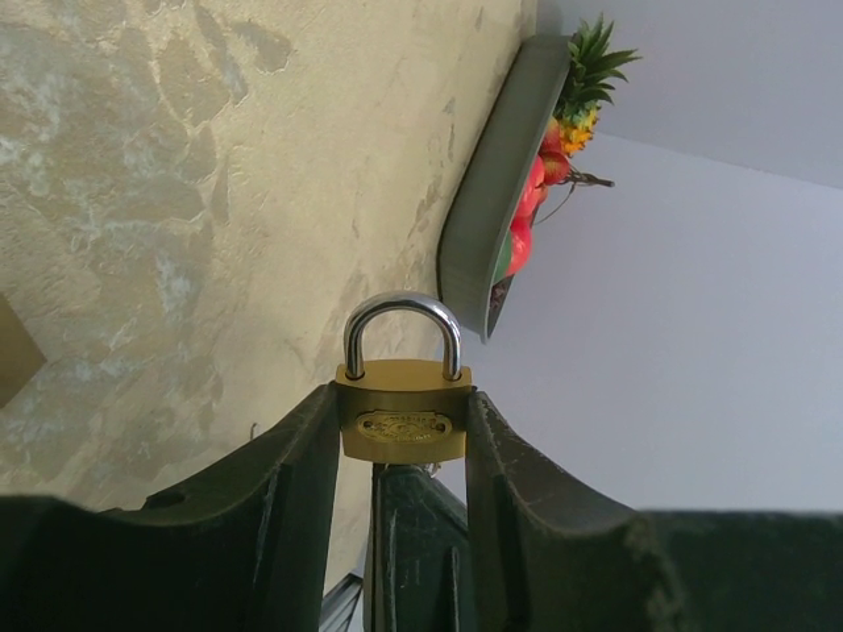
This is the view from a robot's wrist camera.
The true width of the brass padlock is 0.037 meters.
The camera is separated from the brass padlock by 0.138 meters.
